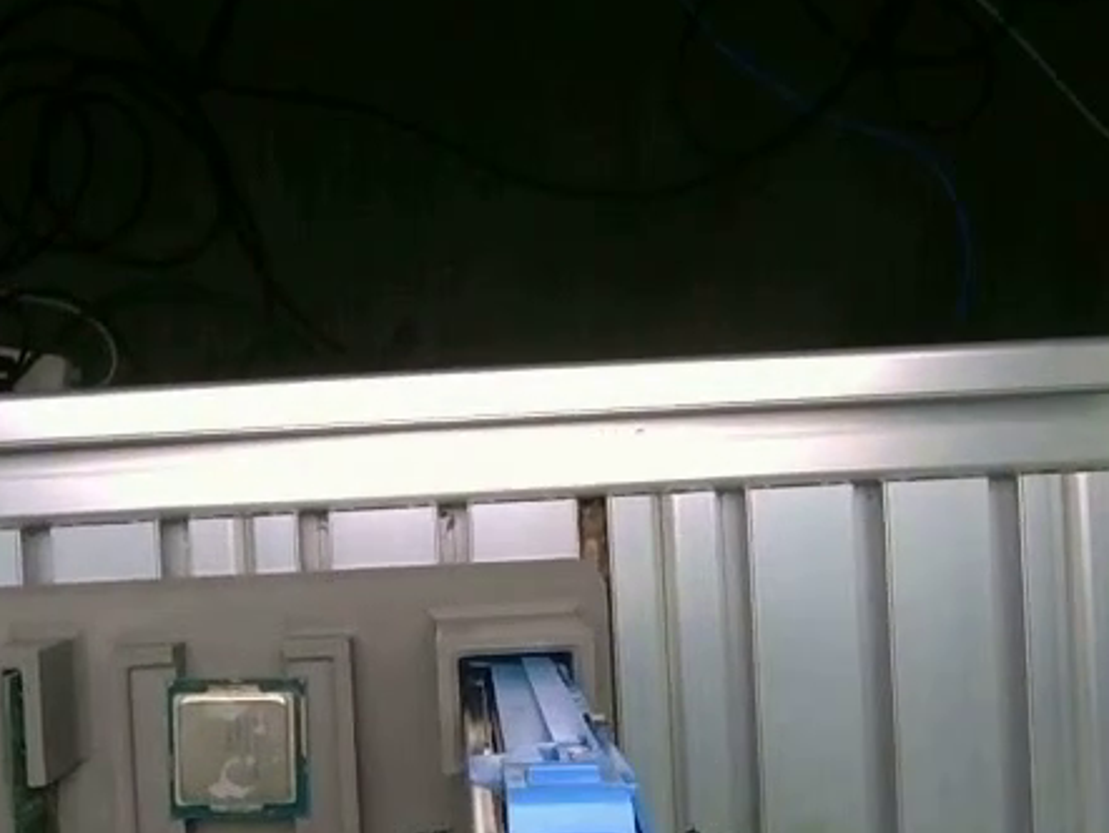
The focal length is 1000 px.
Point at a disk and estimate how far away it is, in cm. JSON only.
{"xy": [555, 821], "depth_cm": 12.9}
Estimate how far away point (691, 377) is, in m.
0.279
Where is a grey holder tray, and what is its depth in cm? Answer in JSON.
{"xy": [387, 608], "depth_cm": 27.2}
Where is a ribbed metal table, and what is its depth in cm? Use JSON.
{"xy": [927, 711], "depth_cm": 28.1}
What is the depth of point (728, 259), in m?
1.082
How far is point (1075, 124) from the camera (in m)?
1.079
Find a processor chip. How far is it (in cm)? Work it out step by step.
Location: (237, 748)
Edges: (172, 750), (307, 747)
Apparent span = √((307 - 172)² + (750 - 747)²) = 135 px
Actual span ≈ 3.5 cm
Depth = focal length · actual span / apparent span = 1000 · 3.5 / 135 = 25.9 cm
